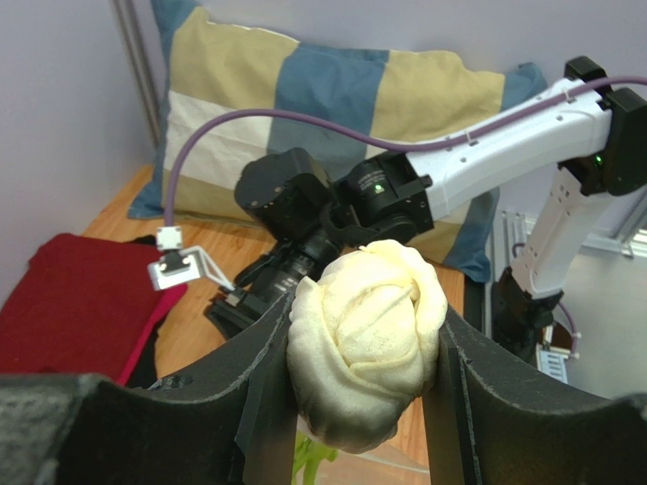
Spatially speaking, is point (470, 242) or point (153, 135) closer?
point (470, 242)

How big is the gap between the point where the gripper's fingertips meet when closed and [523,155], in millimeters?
304

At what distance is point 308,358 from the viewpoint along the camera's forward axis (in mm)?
101

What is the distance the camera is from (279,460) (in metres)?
0.095

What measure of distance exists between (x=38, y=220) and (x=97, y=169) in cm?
15.3

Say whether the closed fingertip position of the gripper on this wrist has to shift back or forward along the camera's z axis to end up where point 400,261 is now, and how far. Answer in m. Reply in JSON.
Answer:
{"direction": "back", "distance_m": 0.034}

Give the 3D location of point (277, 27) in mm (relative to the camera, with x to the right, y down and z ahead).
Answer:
(-78, -371, 766)

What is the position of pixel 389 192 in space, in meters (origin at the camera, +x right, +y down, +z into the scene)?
(0.059, -0.043, 0.381)

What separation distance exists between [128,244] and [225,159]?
0.219 metres

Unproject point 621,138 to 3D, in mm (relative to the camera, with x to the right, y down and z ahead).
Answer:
(267, -94, 366)

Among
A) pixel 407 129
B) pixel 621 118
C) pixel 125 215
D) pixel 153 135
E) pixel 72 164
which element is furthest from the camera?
pixel 153 135

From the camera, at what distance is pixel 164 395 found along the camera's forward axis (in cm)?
6.5

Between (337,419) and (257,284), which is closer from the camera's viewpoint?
(337,419)

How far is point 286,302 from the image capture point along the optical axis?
0.422ft

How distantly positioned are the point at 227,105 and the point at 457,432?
2.389ft

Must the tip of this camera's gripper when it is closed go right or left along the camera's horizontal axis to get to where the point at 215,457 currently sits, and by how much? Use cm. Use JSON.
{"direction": "left", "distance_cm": 2.9}

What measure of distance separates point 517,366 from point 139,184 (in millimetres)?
970

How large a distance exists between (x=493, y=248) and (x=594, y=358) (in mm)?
270

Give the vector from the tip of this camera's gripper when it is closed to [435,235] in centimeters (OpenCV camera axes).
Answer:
(18.5, -3.3, 61.5)

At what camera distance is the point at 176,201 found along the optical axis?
838 mm

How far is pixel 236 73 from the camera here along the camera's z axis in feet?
2.397

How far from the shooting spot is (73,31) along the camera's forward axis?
0.733m

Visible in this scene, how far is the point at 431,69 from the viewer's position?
0.688 m

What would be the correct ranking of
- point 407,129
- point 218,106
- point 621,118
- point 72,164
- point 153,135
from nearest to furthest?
point 621,118 → point 407,129 → point 218,106 → point 72,164 → point 153,135

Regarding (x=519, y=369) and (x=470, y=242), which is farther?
(x=470, y=242)

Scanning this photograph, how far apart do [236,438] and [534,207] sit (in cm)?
96.6

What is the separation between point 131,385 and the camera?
61.9 cm
